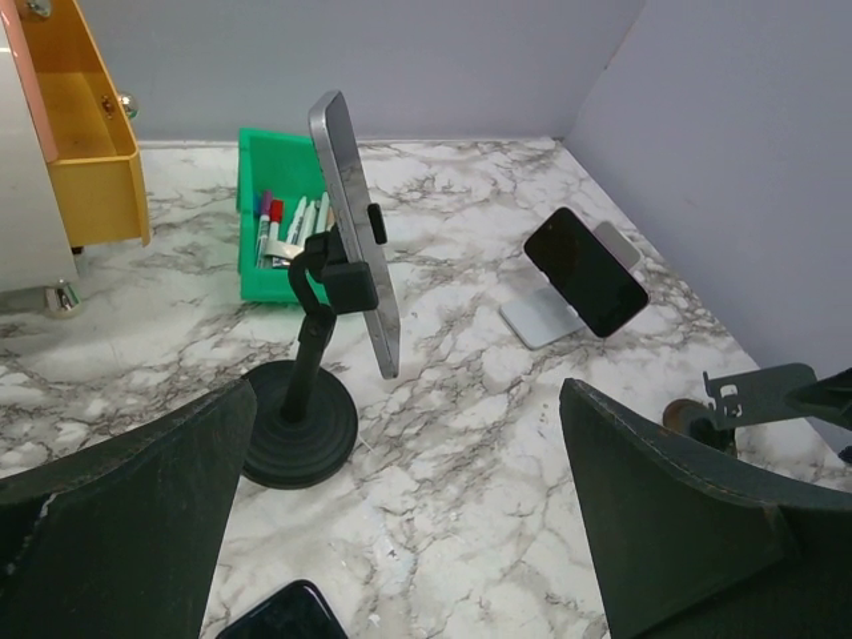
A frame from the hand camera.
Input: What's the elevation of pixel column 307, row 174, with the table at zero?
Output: 1.6 inches
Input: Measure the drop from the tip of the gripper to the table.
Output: 11.3 inches
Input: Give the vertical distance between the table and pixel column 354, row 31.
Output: 5.5 inches
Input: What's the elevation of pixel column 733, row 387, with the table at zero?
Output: 2.9 inches
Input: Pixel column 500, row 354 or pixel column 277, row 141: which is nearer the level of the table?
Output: pixel column 500, row 354
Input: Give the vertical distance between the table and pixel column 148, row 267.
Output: 0.0 inches
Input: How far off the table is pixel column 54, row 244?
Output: 4.5 inches
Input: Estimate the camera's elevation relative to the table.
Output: 16.1 inches
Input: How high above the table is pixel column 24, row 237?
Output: 4.9 inches
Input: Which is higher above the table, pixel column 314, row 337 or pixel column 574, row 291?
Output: pixel column 314, row 337
